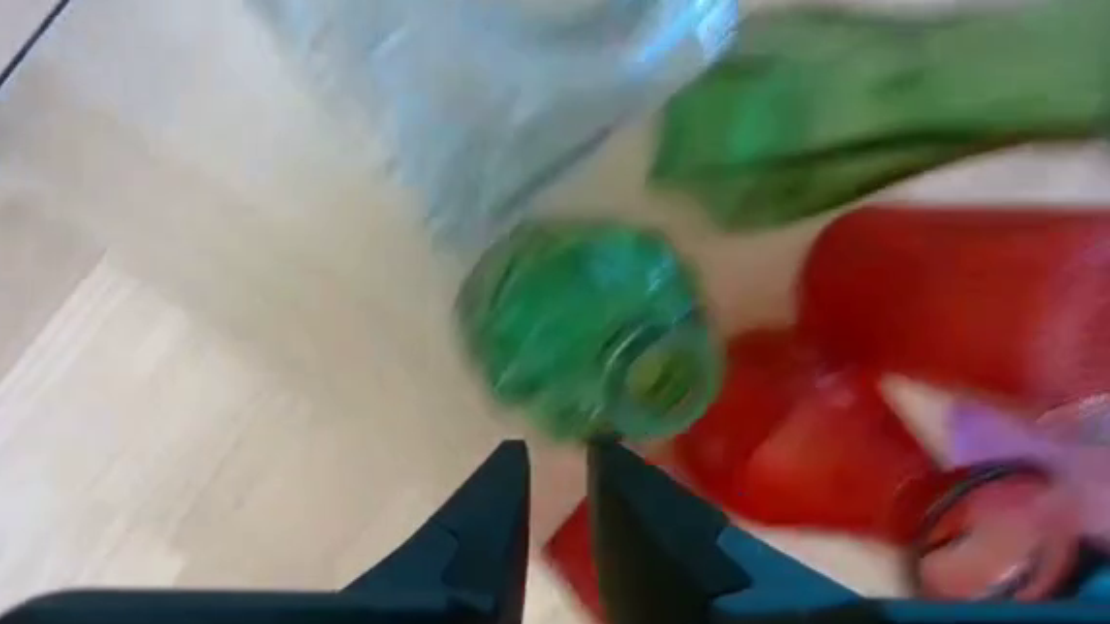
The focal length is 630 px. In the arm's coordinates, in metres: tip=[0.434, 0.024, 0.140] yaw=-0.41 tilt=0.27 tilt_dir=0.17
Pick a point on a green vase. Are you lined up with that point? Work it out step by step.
Green vase: pixel (591, 342)
Spot straight below the gripper: (485, 386)
Gap right in the picture ≈ 0.021 m
Gap up in the picture ≈ 0.014 m
Picture right, in the arm's axes = (cos(yaw), sin(yaw)) = (cos(-0.41), sin(-0.41)) = (0.917, -0.399)
Picture up, in the arm's axes = (-sin(yaw), cos(yaw)) = (0.399, 0.917)
Move = gap right · picture right + gap up · picture up = 0.021 · (0.917, -0.399) + 0.014 · (0.399, 0.917) = (0.025, 0.004) m
Target = tip + move = (0.434, 0.024) + (0.025, 0.004) = (0.459, 0.028) m
Length of the move = √(0.025² + 0.004²) = 0.025 m
Lined up (within 0.02 m)? 0.025 ≥ 0.02, so no
